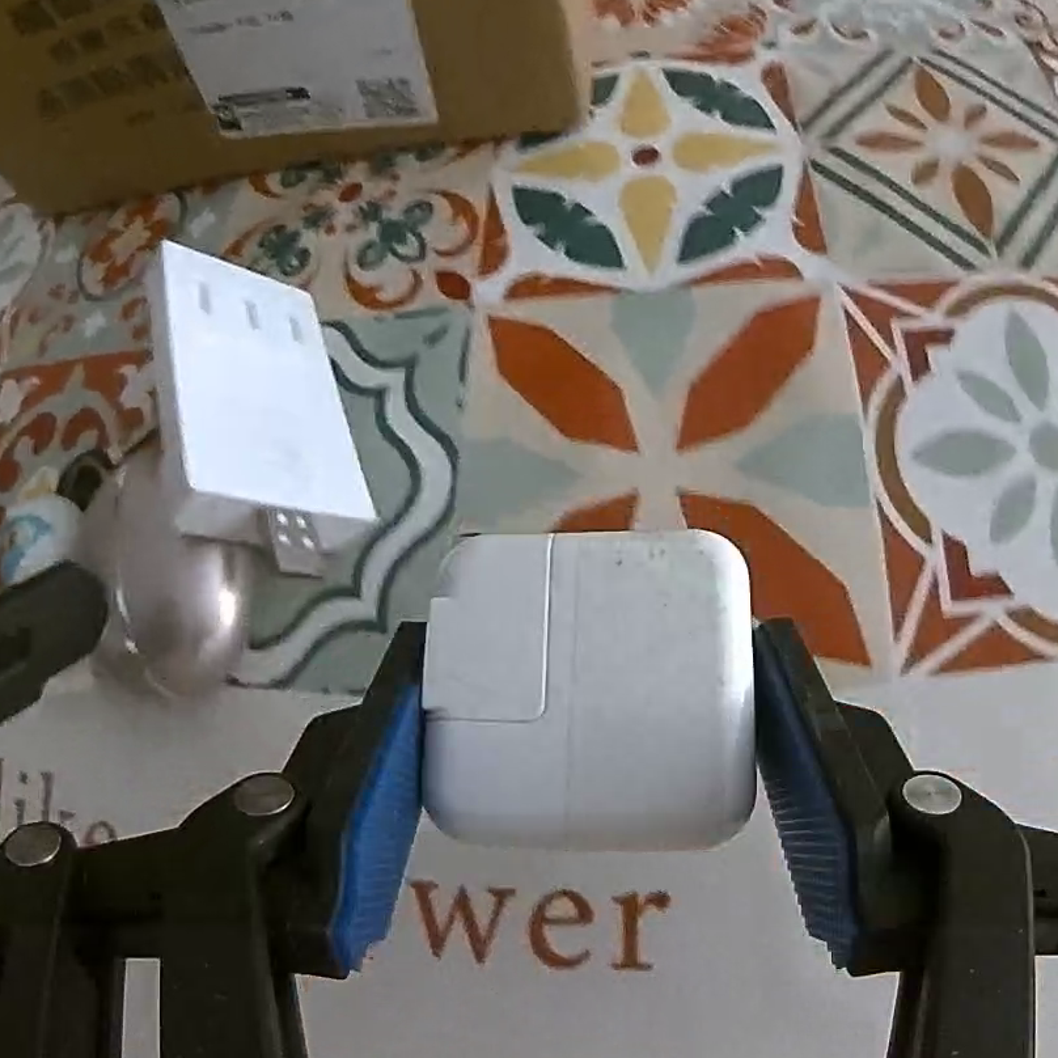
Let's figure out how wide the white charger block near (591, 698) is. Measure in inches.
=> It measures about 1.7 inches.
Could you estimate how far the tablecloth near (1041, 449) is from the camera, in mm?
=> That's 165 millimetres.
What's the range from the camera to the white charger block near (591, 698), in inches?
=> The depth is 3.9 inches.
